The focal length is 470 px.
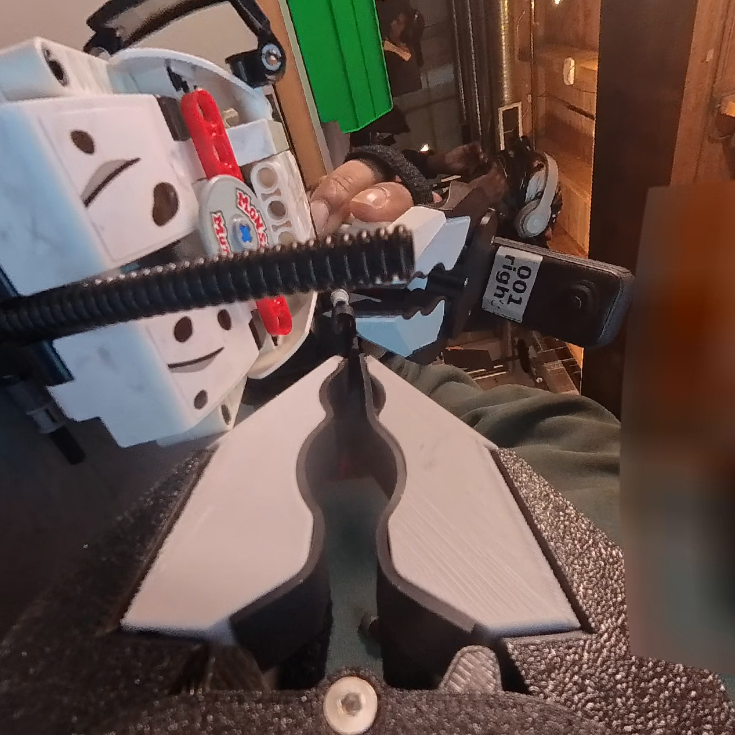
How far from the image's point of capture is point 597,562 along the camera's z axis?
71mm

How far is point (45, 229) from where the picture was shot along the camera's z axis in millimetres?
78

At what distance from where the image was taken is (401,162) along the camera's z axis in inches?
8.70

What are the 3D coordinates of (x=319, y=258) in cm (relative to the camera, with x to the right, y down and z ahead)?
(-0.8, -1.7, 7.9)

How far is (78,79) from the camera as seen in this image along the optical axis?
8.7 cm

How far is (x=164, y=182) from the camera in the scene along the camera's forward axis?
0.096m

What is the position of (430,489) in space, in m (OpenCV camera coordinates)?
(0.012, 0.023, 0.085)

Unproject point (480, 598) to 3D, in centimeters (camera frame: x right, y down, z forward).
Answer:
(1.7, 3.4, 6.5)

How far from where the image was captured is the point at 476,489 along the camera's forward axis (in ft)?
0.281

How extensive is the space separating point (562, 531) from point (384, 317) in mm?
116

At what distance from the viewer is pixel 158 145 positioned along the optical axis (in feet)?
0.314

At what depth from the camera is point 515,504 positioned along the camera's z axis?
82 millimetres

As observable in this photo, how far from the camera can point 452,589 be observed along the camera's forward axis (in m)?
0.066
